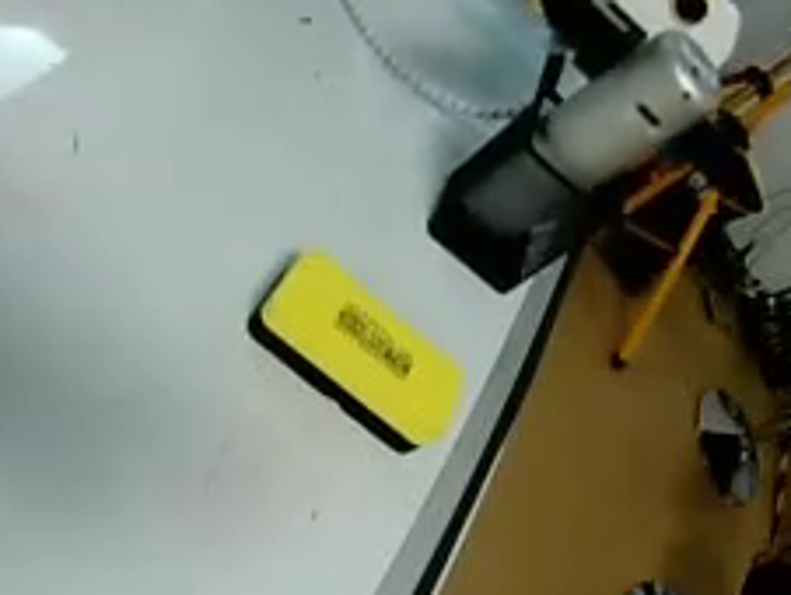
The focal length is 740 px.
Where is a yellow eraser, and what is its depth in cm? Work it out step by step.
Location: (358, 348)
Edge pixels: (273, 279), (449, 428)
Span in the image = sqrt((449 - 273)**2 + (428 - 279)**2) = 231 px
Actual span ~ 11.6 cm
Distance = focal length * actual span / span in the image = 740 * 11.6 / 231 = 37.2 cm
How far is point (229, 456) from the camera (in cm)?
32.8
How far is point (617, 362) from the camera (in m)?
1.838
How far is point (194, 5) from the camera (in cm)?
44.9
